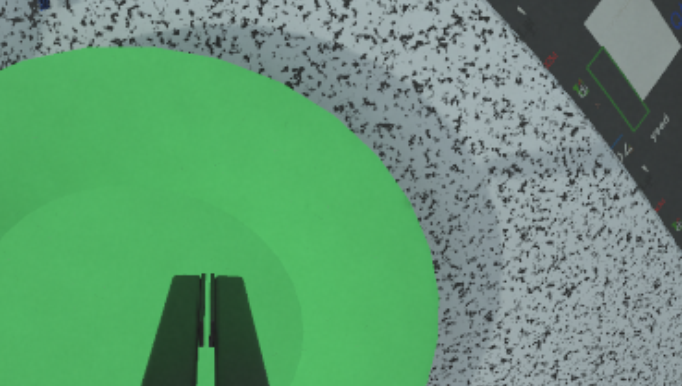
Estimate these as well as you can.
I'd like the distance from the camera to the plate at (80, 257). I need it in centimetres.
The camera is 17.3 centimetres from the plate at (80, 257).
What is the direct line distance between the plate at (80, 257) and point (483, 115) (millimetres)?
It's about 135 millimetres.
